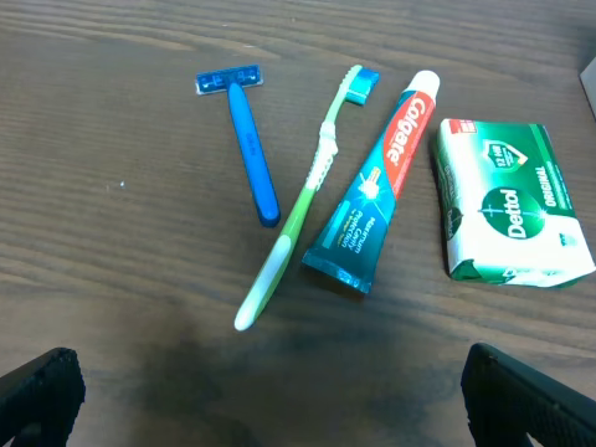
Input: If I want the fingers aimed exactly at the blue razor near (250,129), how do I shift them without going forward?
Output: left 0.7 centimetres / up 2.0 centimetres
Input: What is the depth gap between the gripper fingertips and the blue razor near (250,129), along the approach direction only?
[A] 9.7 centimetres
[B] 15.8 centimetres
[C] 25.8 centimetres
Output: B
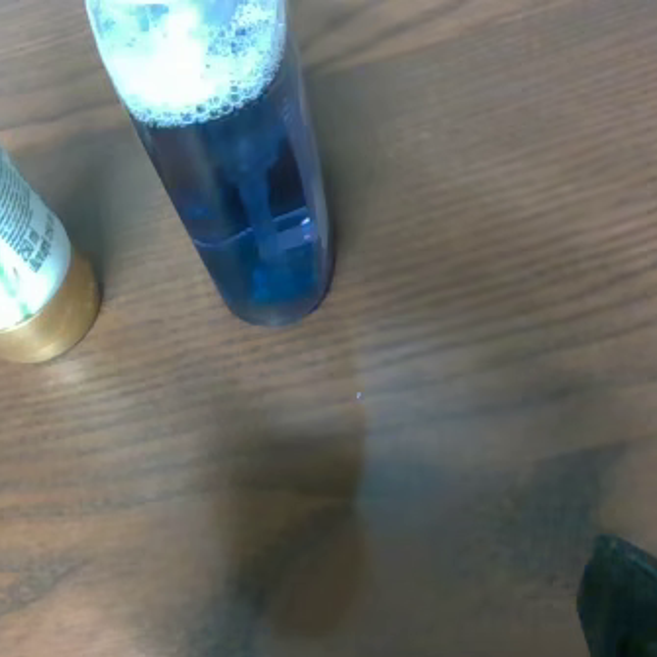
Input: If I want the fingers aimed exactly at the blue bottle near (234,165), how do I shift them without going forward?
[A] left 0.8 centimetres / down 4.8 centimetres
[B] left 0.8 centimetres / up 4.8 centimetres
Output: B
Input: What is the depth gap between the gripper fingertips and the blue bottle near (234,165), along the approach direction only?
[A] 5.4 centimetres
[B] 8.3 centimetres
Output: B
